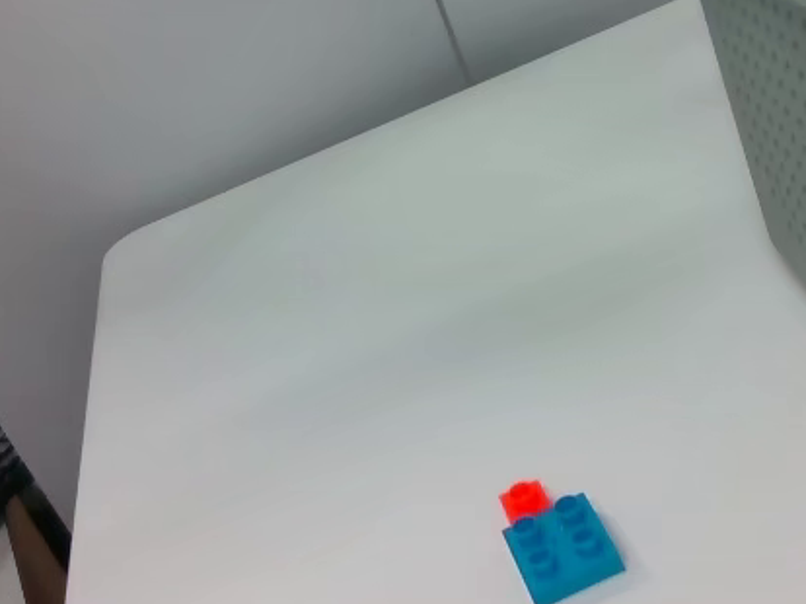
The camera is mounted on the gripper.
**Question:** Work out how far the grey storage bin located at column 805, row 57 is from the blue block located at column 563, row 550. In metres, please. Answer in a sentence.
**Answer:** The segment joining the grey storage bin located at column 805, row 57 and the blue block located at column 563, row 550 has a length of 0.177 metres.

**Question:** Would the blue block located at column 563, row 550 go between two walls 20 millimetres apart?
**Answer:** No

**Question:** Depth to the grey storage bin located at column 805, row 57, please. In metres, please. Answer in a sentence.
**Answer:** In camera coordinates, the grey storage bin located at column 805, row 57 has a depth of 0.359 metres.

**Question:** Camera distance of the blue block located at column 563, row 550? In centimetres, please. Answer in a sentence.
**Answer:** In camera coordinates, the blue block located at column 563, row 550 has a depth of 39.3 centimetres.

